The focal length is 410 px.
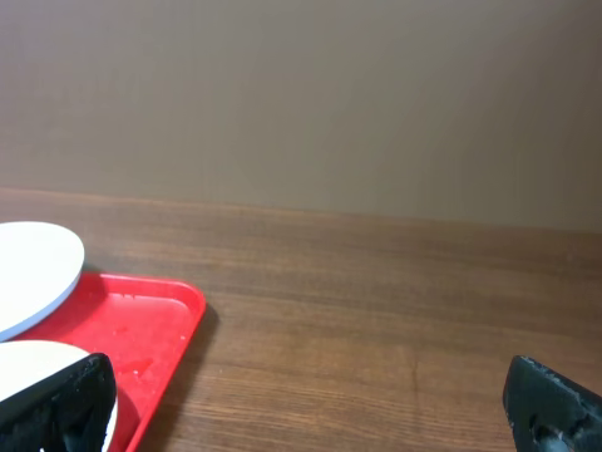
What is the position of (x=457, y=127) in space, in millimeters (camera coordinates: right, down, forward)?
(214, -135, 552)

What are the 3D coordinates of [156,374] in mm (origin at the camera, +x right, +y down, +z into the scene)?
(-115, 118, 326)

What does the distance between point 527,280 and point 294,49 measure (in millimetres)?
410

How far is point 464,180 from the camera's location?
58.3 centimetres

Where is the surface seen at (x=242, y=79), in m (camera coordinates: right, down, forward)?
(-0.080, -0.201, 0.560)

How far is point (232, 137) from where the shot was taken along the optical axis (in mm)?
599

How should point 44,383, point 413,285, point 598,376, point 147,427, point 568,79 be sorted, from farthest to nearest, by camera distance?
1. point 568,79
2. point 413,285
3. point 598,376
4. point 147,427
5. point 44,383

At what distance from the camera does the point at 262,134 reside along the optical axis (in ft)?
1.940

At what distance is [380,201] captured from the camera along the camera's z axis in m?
0.614

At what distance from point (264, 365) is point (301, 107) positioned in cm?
36.2

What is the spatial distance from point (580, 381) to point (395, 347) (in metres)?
0.155

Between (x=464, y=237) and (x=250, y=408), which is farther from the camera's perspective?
(x=464, y=237)

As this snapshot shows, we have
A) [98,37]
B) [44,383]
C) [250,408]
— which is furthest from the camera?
[98,37]

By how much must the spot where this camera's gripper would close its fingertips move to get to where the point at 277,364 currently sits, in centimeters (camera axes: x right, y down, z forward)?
(-2.1, 8.2, 24.9)

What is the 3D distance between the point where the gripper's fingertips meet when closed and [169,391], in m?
0.261

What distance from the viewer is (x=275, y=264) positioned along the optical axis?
487 mm

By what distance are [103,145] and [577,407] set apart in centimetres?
68.1

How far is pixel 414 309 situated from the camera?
417 millimetres

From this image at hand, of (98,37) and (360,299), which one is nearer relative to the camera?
(360,299)

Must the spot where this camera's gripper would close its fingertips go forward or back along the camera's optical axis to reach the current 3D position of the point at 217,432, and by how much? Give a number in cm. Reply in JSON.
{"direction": "forward", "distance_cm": 19.0}

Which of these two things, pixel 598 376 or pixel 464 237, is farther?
pixel 464 237

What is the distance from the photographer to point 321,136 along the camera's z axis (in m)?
0.581

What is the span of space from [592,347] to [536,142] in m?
0.291

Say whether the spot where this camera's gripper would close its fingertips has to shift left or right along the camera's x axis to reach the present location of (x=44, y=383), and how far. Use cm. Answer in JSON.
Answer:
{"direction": "left", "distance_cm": 4.9}

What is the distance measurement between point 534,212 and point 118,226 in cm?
59.8

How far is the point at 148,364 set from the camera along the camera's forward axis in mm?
335

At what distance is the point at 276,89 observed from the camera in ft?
1.839
